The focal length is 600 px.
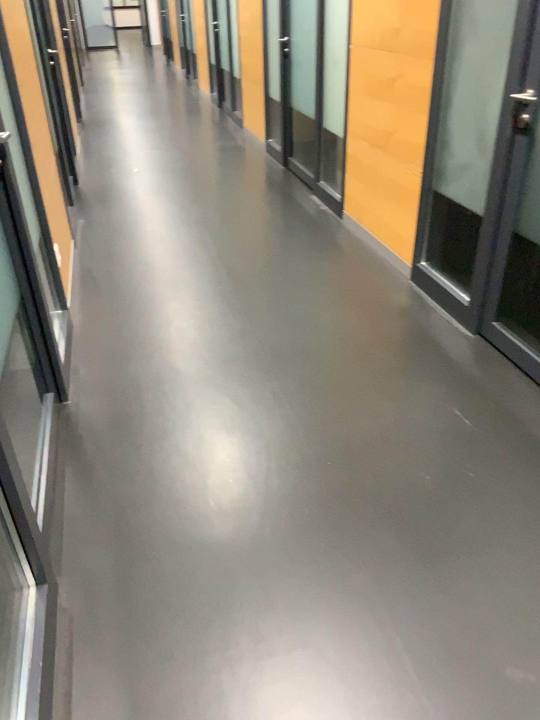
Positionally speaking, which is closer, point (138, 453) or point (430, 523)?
point (430, 523)

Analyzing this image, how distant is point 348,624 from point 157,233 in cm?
307

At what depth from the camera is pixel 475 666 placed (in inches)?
55.5

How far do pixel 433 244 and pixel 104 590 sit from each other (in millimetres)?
2432

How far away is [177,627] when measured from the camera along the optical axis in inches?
59.8

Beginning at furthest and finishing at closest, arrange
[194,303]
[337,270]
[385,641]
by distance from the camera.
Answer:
1. [337,270]
2. [194,303]
3. [385,641]

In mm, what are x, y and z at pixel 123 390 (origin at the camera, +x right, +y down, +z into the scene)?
(-591, 158, 2436)

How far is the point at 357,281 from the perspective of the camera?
3.28 metres

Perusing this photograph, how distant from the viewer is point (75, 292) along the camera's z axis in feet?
10.5

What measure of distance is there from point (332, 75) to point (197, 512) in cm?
335

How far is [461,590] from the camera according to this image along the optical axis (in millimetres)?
1589

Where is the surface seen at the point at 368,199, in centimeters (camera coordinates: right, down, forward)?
(62, -95, 373)

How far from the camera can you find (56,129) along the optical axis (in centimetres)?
377

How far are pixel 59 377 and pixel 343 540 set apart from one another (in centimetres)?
131

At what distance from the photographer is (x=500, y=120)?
2.28 m

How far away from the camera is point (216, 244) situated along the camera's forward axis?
3811 mm

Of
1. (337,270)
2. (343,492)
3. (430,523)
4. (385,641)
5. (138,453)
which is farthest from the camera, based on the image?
(337,270)

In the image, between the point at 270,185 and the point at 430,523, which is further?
the point at 270,185

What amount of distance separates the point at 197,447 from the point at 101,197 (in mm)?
3274

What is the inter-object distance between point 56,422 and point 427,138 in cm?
219

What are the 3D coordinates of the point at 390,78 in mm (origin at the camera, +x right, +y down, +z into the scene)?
(655, -1466, 3205)

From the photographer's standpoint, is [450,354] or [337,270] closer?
[450,354]

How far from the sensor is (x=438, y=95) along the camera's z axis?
9.39ft
